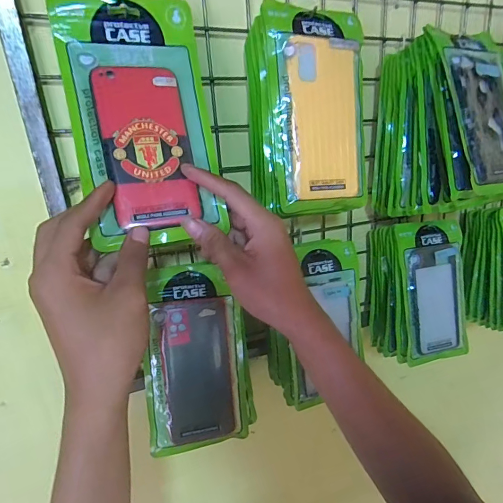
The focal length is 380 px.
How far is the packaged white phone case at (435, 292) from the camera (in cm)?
57.5
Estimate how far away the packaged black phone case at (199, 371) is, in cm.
44.5
